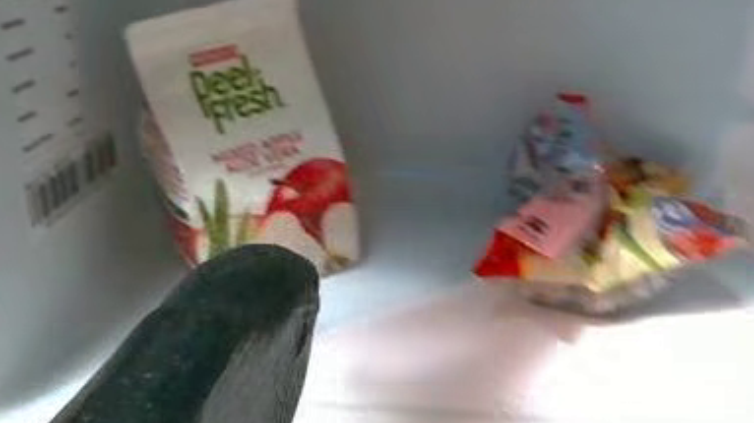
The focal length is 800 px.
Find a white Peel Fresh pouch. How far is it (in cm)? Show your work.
Position in the image: (241, 130)
Edge pixels: (152, 168), (331, 123)
Size in pixels = √((331 - 152)² + (168 - 123)²) = 185 px
Physical size ≈ 7.2 cm
Depth = focal length · physical size / size in pixels = 800 · 7.2 / 185 = 31.1 cm
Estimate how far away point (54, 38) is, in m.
0.28
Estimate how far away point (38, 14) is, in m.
0.27
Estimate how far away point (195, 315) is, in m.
0.07
